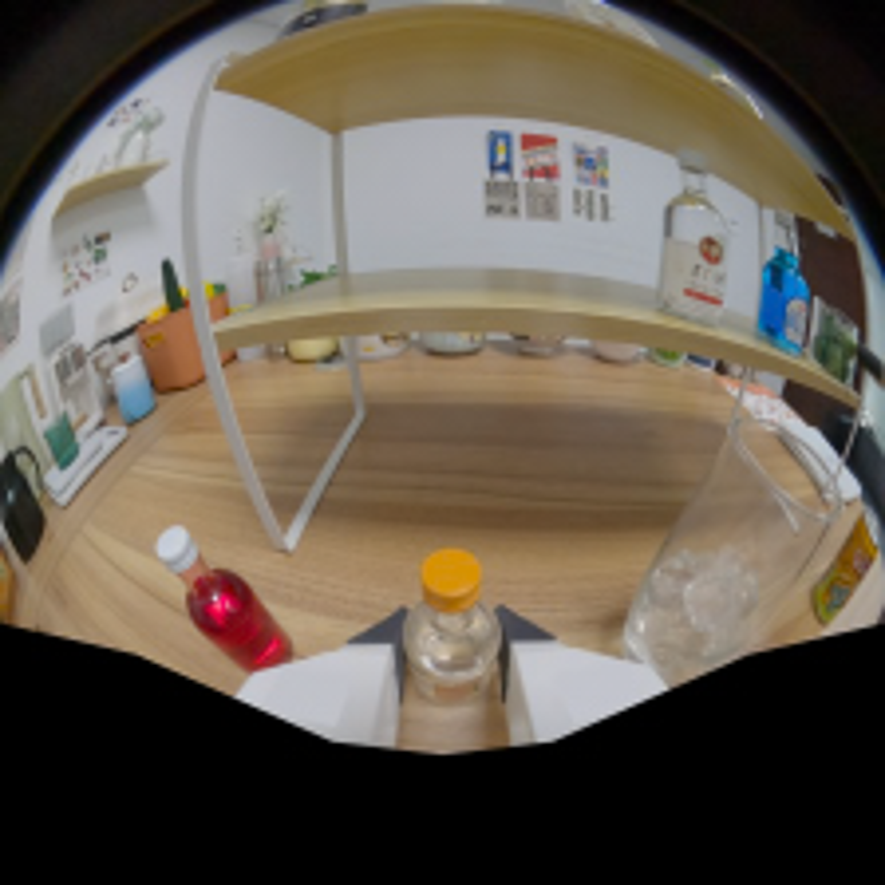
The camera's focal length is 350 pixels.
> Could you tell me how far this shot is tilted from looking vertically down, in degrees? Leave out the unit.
57
